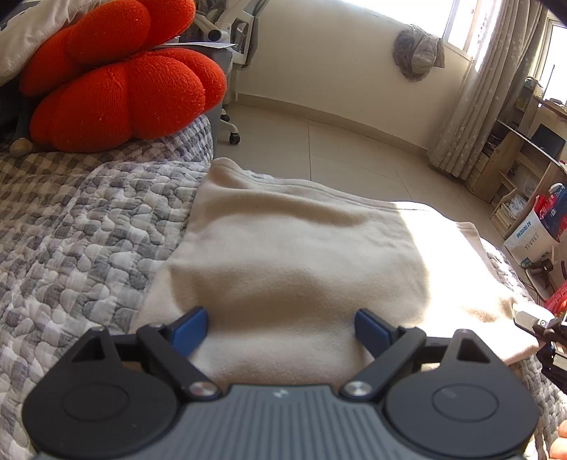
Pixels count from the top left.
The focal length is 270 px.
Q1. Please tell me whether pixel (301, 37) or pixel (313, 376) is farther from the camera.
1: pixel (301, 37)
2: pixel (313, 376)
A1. 1

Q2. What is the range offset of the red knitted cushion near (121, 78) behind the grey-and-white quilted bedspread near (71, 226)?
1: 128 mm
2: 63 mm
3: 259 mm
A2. 2

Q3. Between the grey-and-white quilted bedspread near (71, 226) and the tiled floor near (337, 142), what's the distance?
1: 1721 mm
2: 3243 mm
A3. 1

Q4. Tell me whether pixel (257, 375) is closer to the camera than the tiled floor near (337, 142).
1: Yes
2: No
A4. 1

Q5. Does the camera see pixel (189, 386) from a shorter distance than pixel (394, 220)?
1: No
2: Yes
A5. 2

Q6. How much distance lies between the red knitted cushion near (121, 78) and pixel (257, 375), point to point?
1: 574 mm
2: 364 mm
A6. 2

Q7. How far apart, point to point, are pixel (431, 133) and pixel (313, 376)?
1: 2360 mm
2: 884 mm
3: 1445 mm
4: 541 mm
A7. 1

